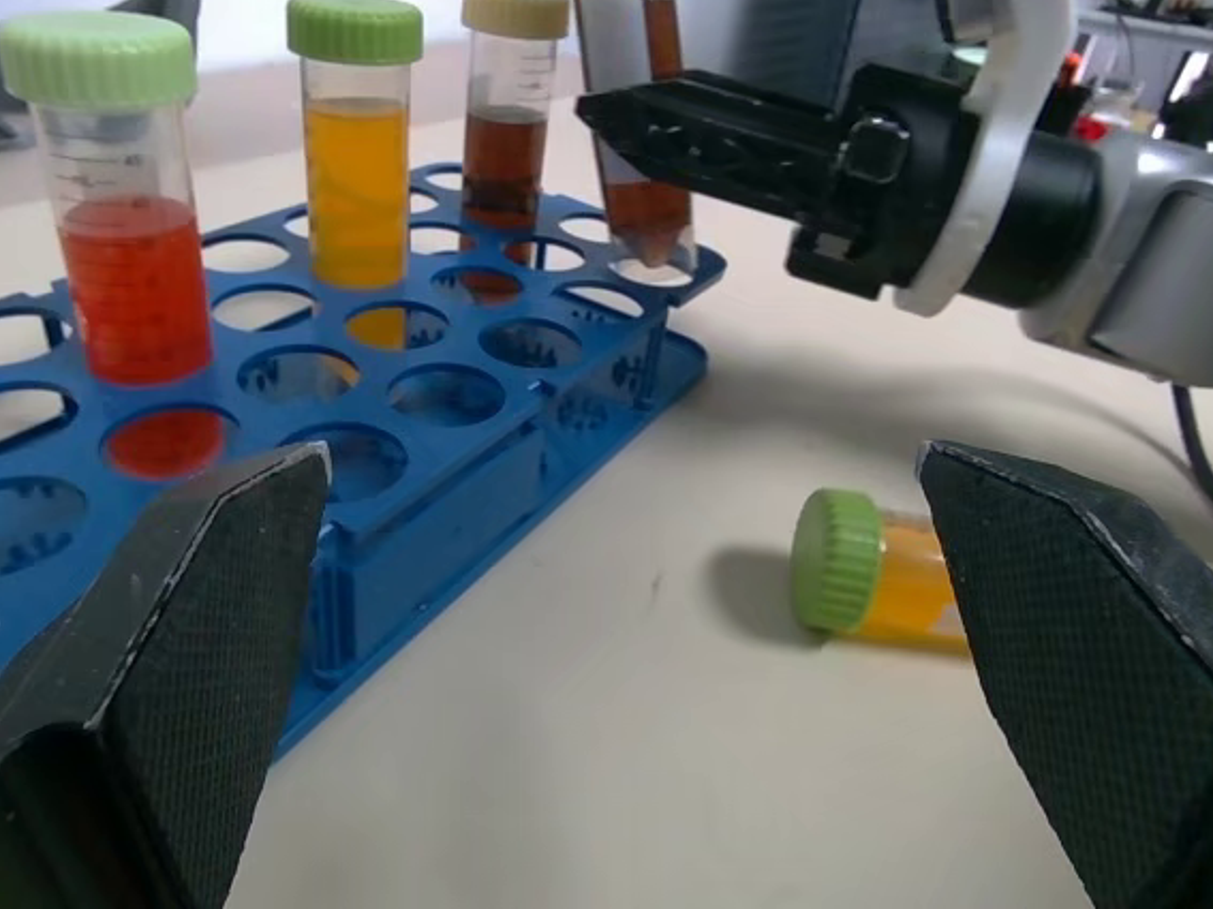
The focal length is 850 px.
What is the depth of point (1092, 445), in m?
0.297
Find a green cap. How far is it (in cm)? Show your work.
Pixel: (330, 26)
Edge pixels: (287, 29), (422, 29)
Apparent size = 422 - 287 = 135 px
True size ≈ 3.3 cm
Depth = focal length × true size / apparent size = 850 × 3.3 / 135 = 20.8 cm
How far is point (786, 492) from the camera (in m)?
0.256
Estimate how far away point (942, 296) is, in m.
0.234
